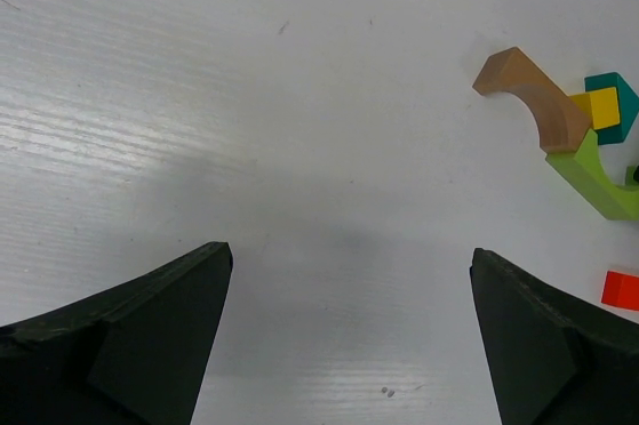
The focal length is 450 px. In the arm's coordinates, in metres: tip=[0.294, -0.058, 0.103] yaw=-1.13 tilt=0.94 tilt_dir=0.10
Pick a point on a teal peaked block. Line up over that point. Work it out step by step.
Teal peaked block: at (628, 103)
Where the gripper would land: (281, 236)
Offset right in the image ≈ 0.227 m
Offset up in the image ≈ 0.084 m
Image right, in the arm's axes = (cos(yaw), sin(yaw)) = (cos(-1.13), sin(-1.13)) = (0.427, -0.904)
Image up, in the arm's axes = (-sin(yaw), cos(yaw)) = (0.904, 0.427)
Move = offset right × image right + offset up × image up = 0.227 × (0.427, -0.904) + 0.084 × (0.904, 0.427) = (0.173, -0.169) m
Goal = tip + move = (0.294, -0.058) + (0.173, -0.169) = (0.467, -0.227) m
Distance to move = √(0.173² + (-0.169)²) = 0.242 m
Lined up before the move (within 0.02 m)? 0.242 ≥ 0.02, so no
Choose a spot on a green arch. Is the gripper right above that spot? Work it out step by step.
Green arch: at (598, 181)
Where the gripper would land: (281, 236)
Offset right in the image ≈ 0.202 m
Offset up in the image ≈ 0.032 m
Image right, in the arm's axes = (cos(yaw), sin(yaw)) = (cos(-1.13), sin(-1.13)) = (0.427, -0.904)
Image up, in the arm's axes = (-sin(yaw), cos(yaw)) = (0.904, 0.427)
Move = offset right × image right + offset up × image up = 0.202 × (0.427, -0.904) + 0.032 × (0.904, 0.427) = (0.115, -0.169) m
Goal = tip + move = (0.294, -0.058) + (0.115, -0.169) = (0.409, -0.227) m
Distance to move = √(0.115² + (-0.169)²) = 0.204 m
Lined up (within 0.02 m)? 0.204 ≥ 0.02, so no
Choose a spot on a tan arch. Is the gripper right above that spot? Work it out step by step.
Tan arch: at (529, 97)
Where the gripper would land: (281, 236)
Offset right in the image ≈ 0.156 m
Offset up in the image ≈ 0.085 m
Image right, in the arm's axes = (cos(yaw), sin(yaw)) = (cos(-1.13), sin(-1.13)) = (0.427, -0.904)
Image up, in the arm's axes = (-sin(yaw), cos(yaw)) = (0.904, 0.427)
Move = offset right × image right + offset up × image up = 0.156 × (0.427, -0.904) + 0.085 × (0.904, 0.427) = (0.143, -0.105) m
Goal = tip + move = (0.294, -0.058) + (0.143, -0.105) = (0.437, -0.163) m
Distance to move = √(0.143² + (-0.105)²) = 0.177 m
Lined up (within 0.02 m)? 0.177 ≥ 0.02, so no
